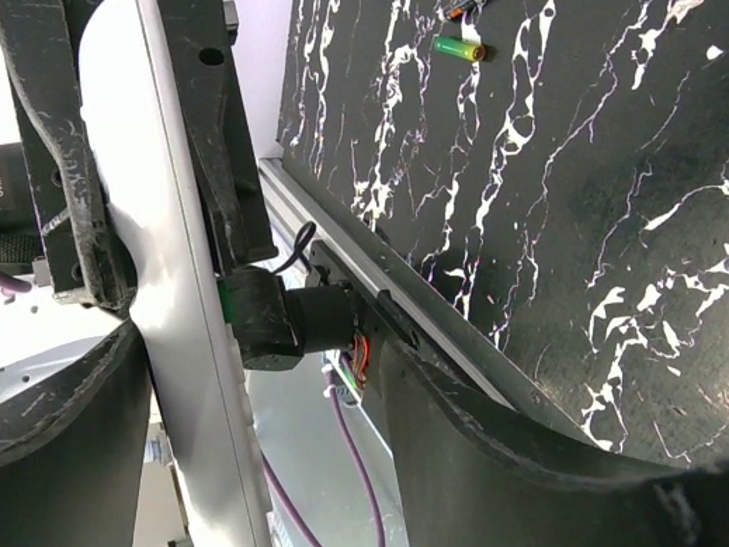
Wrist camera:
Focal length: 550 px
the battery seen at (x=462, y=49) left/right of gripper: right
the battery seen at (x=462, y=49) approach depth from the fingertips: 267 mm
